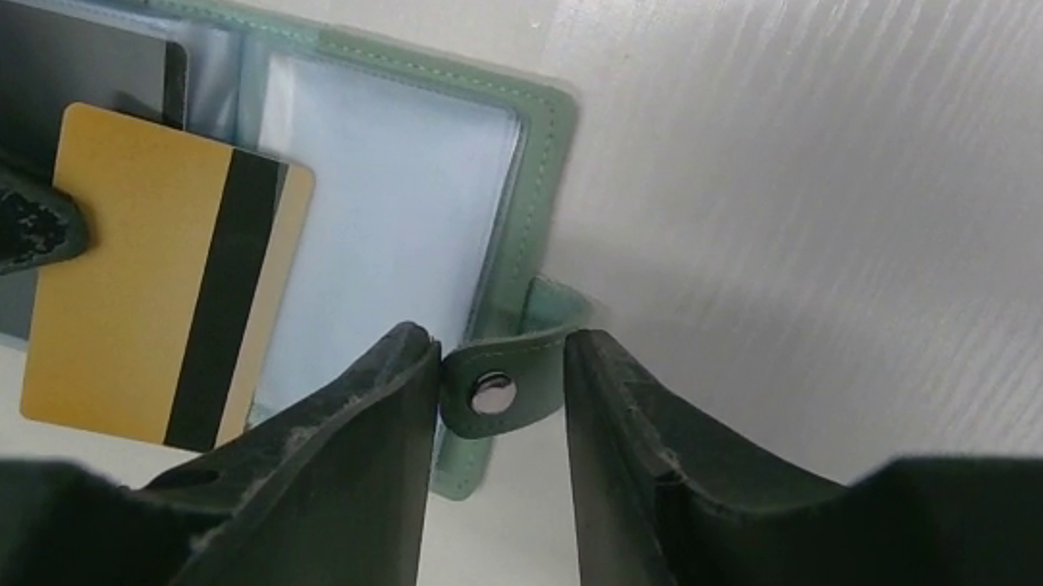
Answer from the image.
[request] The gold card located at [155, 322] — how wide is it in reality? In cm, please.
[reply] 4.9 centimeters
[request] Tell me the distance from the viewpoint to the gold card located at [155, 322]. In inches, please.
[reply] 7.1 inches
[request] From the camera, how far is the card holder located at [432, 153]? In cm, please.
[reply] 17.0 centimeters
